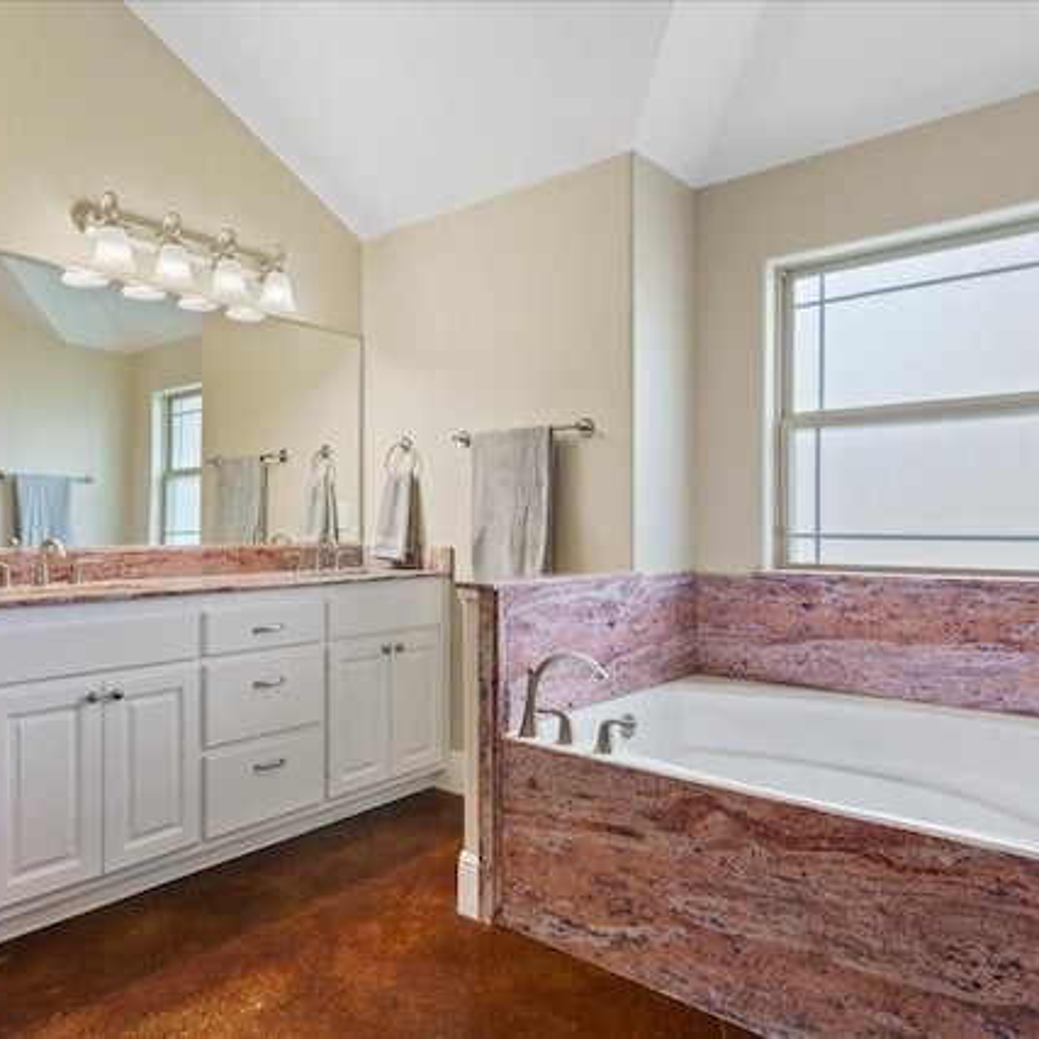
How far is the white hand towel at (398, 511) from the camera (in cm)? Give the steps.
Opposite edges: (408, 470), (393, 563)
Physical size: about 39.3 cm
Apparent size = sqrt((408 - 393)^2 + (563 - 470)^2) = 94 px
Focal length: about 840 px
Depth = focal length * physical size / apparent size = 840 * 39.3 / 94 = 351.2 cm
